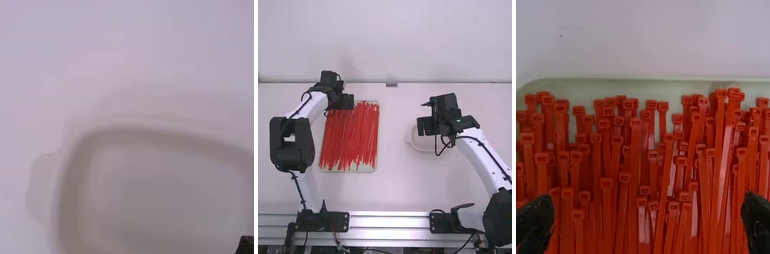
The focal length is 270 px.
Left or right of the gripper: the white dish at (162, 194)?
Right, judging by the image.

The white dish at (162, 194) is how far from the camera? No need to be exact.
The camera is 260 millimeters from the white dish at (162, 194).

